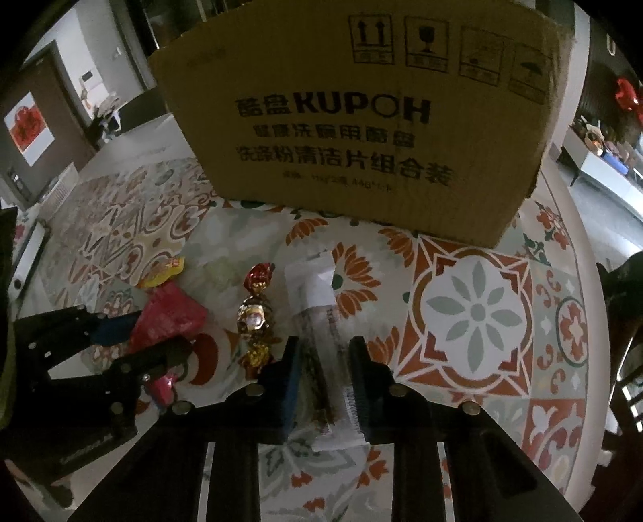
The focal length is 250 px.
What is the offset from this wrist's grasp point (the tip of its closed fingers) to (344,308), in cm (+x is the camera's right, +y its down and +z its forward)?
(1.0, -1.8, 1.4)

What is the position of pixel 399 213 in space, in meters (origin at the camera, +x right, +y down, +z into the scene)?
(0.047, -0.040, 0.150)

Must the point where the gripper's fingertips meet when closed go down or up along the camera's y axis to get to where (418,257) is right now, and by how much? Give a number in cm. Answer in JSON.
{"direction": "up", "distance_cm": 4.9}

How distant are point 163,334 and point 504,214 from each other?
0.213m

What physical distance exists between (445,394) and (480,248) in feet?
0.332

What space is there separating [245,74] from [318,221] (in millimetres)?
115

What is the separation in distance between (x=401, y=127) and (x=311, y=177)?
0.226 ft

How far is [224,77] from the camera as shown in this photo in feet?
0.307

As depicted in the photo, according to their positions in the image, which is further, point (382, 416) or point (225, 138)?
point (225, 138)

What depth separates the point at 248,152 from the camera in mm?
145

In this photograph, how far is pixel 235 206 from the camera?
204 mm

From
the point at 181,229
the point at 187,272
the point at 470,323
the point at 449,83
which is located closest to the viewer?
the point at 449,83

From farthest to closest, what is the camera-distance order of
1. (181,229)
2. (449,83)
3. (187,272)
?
(181,229)
(187,272)
(449,83)

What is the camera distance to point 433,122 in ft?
0.284

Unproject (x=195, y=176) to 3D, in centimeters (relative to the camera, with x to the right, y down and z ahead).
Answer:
(-15.4, -12.0, 24.9)

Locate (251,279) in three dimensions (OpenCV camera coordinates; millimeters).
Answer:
(-44, 2, 144)

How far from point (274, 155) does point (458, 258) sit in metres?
0.137

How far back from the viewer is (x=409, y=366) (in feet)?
0.398

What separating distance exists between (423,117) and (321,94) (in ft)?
0.158

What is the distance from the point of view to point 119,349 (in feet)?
0.485

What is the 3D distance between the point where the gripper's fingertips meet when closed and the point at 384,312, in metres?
0.037

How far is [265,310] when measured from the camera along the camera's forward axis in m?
0.131

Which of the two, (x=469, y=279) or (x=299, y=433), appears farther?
(x=469, y=279)

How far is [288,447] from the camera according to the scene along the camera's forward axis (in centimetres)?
10.8

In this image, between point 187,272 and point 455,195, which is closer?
point 455,195

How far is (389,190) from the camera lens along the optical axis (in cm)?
13.5

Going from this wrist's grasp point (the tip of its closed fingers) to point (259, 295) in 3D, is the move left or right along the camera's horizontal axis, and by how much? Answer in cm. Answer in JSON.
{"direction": "left", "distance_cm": 4.0}
